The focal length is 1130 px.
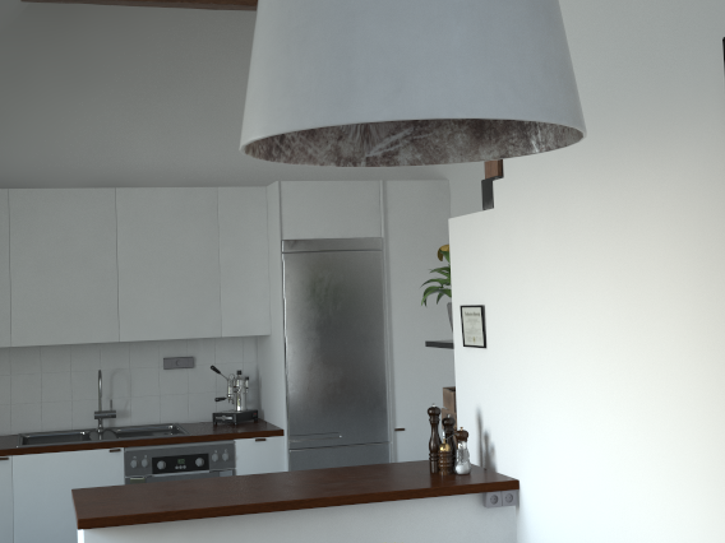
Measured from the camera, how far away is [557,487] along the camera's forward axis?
4148 mm

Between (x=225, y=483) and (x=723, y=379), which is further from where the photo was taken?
(x=225, y=483)

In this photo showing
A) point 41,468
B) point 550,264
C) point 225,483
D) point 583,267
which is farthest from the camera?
point 41,468

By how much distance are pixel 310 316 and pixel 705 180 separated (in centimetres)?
372

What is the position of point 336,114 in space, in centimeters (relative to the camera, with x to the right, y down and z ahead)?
(-5, -28, 197)

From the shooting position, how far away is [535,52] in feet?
6.70

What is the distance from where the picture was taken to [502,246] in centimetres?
456

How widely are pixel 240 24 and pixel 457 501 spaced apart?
4.02 meters

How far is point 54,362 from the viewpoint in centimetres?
697

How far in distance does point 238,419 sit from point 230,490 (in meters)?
2.45

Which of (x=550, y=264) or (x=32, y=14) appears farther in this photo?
(x=32, y=14)

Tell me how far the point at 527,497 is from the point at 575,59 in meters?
1.69

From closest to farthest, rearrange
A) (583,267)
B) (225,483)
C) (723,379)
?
1. (723,379)
2. (583,267)
3. (225,483)

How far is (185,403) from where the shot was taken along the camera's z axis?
23.6 feet

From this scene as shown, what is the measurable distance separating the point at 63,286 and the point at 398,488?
2.96 m

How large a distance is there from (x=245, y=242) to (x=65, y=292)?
42.9 inches

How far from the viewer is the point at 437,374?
6.86m

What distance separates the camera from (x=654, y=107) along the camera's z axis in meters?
3.41

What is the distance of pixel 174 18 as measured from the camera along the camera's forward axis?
7243mm

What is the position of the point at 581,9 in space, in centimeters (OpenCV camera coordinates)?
(75, -90, 383)

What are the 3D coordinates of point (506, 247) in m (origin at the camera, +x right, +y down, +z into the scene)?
(0.57, -0.09, 4.52)

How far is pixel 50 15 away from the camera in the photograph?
7030 mm
